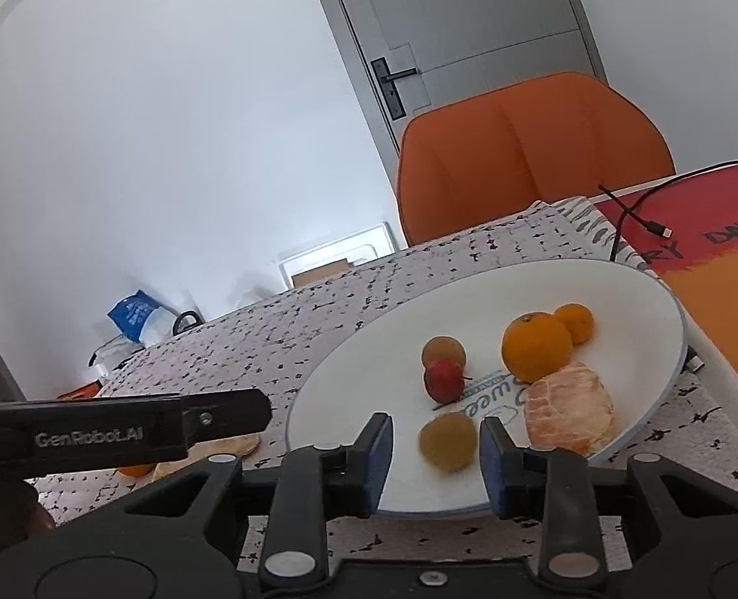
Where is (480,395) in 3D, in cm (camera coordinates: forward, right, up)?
(25.6, 6.0, -5.2)

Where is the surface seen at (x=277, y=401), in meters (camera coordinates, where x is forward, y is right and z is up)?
(0.359, -0.071, -0.077)

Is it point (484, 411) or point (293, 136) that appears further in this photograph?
point (293, 136)

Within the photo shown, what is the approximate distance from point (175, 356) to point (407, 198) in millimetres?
424

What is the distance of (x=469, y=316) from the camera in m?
0.310

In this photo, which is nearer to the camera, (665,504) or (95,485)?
(665,504)

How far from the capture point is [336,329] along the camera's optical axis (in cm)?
43.6

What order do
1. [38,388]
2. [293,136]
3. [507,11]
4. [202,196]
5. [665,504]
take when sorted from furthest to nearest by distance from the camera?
[38,388], [202,196], [293,136], [507,11], [665,504]

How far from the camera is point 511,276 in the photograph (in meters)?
0.308

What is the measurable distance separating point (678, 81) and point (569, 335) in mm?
1171

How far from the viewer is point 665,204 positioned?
414mm

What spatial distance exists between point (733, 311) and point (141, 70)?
2.119 meters

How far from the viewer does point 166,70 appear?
1.689 m

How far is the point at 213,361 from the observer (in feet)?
1.640

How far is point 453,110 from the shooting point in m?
0.809

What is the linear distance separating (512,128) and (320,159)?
1085 mm

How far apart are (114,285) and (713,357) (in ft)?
7.763

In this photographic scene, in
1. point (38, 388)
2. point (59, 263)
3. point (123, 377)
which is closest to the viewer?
point (123, 377)

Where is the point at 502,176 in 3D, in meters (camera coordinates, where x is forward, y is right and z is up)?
(0.786, 0.224, 0.212)

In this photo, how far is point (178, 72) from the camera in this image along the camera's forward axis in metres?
1.688

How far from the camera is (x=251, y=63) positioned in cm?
164.8

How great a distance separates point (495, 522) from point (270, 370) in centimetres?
27.2

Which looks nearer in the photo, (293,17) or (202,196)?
(293,17)
